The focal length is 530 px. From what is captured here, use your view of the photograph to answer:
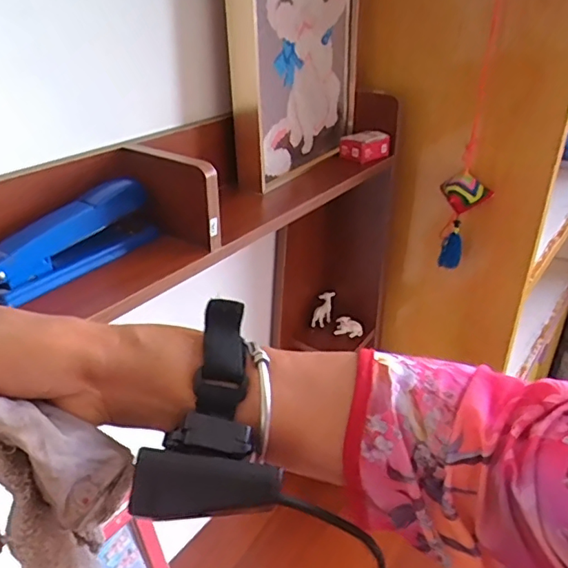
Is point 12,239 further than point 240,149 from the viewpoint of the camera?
No

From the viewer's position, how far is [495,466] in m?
0.265

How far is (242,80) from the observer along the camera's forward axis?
53.2cm

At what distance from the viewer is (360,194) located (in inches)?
31.43

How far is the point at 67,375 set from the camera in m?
0.259

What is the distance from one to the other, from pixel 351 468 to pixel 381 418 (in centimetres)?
3.2

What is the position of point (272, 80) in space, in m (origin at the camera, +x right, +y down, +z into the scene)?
(-0.012, -0.214, 0.561)

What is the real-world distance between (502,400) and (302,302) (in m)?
0.573

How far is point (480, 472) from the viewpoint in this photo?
266 millimetres

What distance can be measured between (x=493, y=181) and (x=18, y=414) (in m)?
0.628

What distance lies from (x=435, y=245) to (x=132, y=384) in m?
0.636

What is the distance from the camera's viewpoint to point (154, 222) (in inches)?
19.23

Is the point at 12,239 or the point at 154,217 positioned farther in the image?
the point at 154,217

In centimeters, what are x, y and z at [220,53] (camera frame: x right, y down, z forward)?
(-6.2, -22.8, 52.7)

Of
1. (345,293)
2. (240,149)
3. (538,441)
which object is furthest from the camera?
(345,293)

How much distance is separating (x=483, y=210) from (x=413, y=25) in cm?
26.0

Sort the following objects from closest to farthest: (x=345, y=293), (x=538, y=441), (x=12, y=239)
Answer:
1. (x=538, y=441)
2. (x=12, y=239)
3. (x=345, y=293)

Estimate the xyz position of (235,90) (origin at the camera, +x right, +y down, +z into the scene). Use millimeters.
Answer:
(-49, -196, 542)

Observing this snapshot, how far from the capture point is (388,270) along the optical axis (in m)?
0.871

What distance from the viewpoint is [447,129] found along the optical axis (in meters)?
0.719

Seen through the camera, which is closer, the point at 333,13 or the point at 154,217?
the point at 154,217

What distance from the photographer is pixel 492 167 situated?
0.670 m

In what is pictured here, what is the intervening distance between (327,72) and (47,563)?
0.577m
